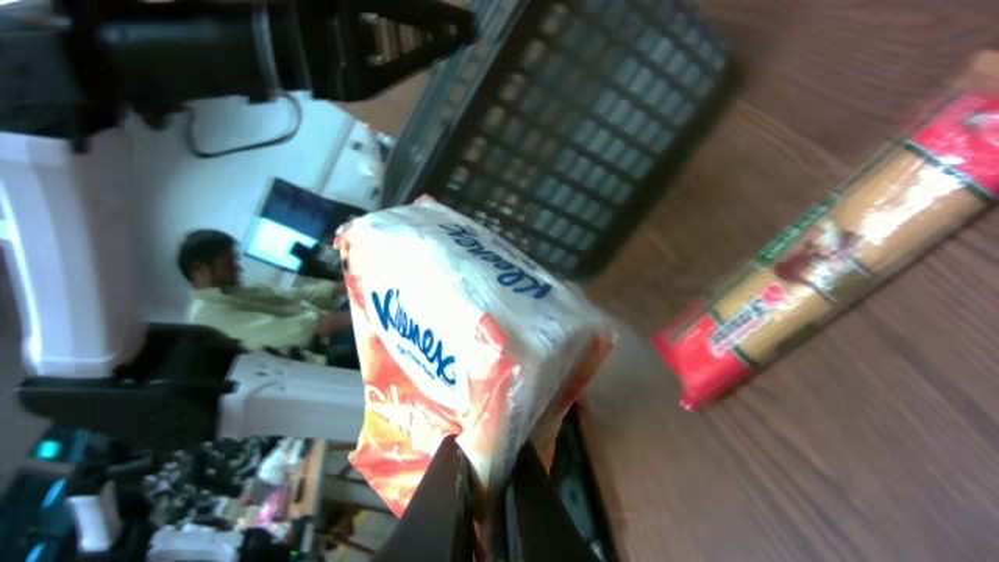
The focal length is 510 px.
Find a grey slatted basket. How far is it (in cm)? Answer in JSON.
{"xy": [564, 111], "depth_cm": 52.6}
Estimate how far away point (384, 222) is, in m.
0.117
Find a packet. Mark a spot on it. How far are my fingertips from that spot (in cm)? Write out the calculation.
Where the fingertips would meet: pixel (493, 464), depth ≈ 9.5 cm
Packet: pixel (924, 186), depth ≈ 32.9 cm
Forward = object depth − fingertip depth = 32.9 − 9.5 = 23.4 cm
Right of the fingertips ≈ 28.2 cm
Down from the fingertips ≈ -9.5 cm
Straight-line distance = √(forward² + right² + down²) = √(23.4² + 28.2² + (-9.5)²) = 37.9 cm
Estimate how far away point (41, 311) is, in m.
0.347
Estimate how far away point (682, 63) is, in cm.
52.4
